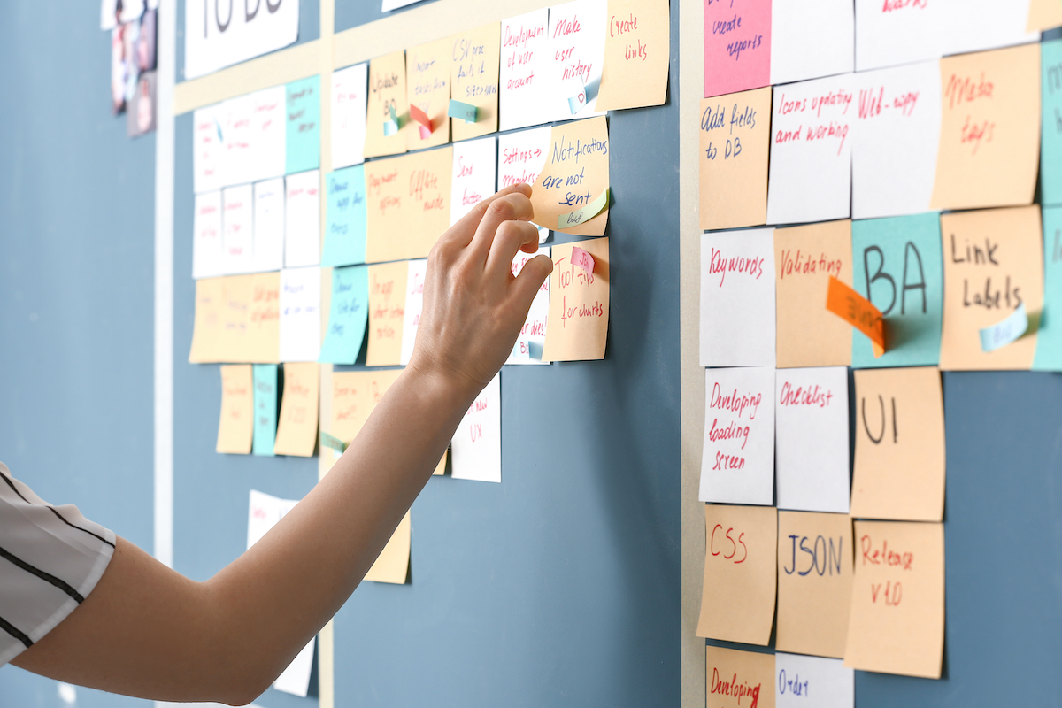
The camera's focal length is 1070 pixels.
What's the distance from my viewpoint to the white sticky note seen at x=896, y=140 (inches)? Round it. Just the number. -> 21
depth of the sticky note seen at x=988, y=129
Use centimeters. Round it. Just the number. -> 52
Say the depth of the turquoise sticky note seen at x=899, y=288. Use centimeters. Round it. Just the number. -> 54
